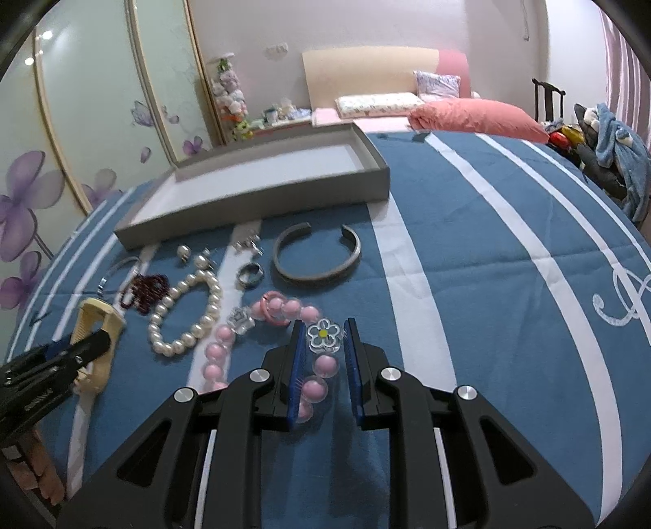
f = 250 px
the depth at the spot at (246, 129)? Roughly is fine. 1826 mm
Depth to the spot at (275, 169), please. Roughly is fine. 334 mm
Compare the depth of the spot at (339, 266) and the spot at (356, 112); which is closer to the camera? The spot at (339, 266)
Need the farther of the spot at (502, 312) and the spot at (233, 86) from the camera. The spot at (233, 86)
The spot at (263, 453) — depth? Roughly is fine. 99 mm
